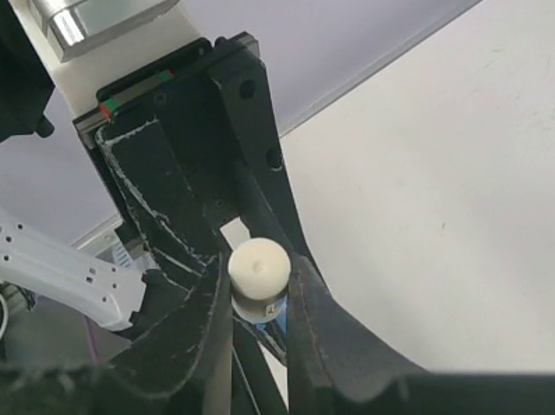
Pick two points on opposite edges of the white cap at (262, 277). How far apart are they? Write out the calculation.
Physical size ≈ 1.5 cm
Edges: (250, 240), (269, 298)
Size in pixels = √((269 - 250)² + (298 - 240)²) = 61 px
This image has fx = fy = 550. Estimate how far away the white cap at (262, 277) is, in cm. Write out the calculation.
Distance = focal length × physical size / size in pixels = 550 × 1.5 / 61 = 13.5 cm
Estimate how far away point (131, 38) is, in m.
0.195
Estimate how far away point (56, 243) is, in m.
0.555
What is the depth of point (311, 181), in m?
0.792
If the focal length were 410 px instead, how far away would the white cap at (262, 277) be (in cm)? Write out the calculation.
Distance = focal length × physical size / size in pixels = 410 × 1.5 / 61 = 10.1 cm
